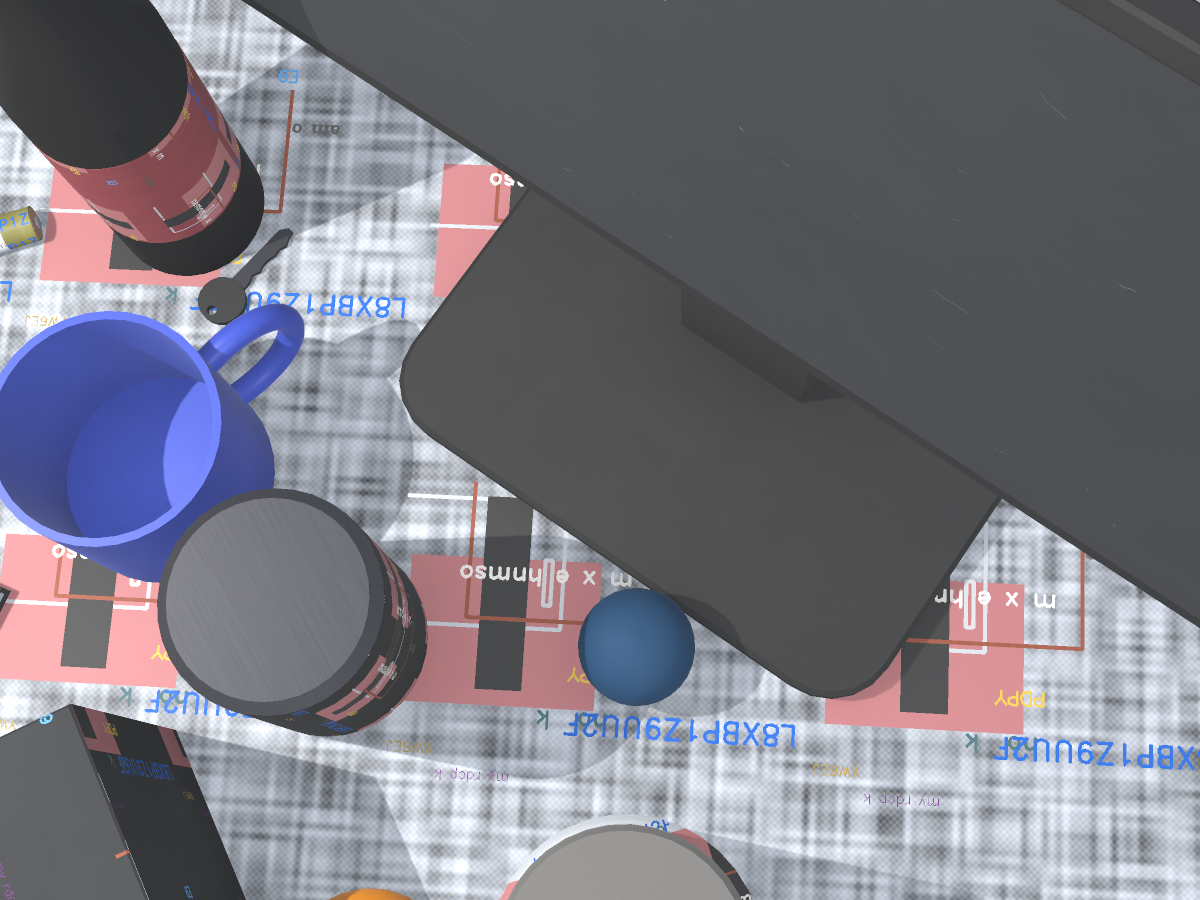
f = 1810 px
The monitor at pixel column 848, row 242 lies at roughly 47.4 centimetres from the camera.
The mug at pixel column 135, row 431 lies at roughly 70.5 centimetres from the camera.
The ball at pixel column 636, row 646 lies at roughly 63.8 centimetres from the camera.
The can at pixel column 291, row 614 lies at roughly 57.8 centimetres from the camera.
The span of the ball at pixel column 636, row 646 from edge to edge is 4.2 centimetres.
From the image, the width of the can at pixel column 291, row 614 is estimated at 7.2 centimetres.
